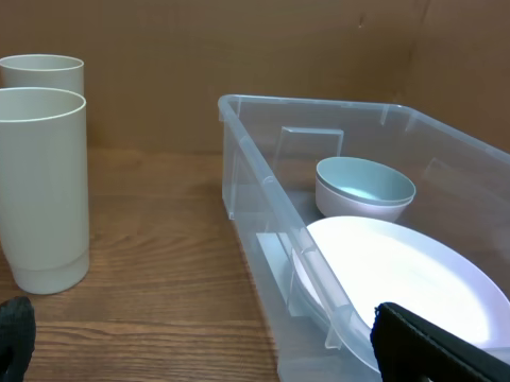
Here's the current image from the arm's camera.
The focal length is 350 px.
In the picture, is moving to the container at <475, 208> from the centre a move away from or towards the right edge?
towards

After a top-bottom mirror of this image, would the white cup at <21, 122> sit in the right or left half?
left

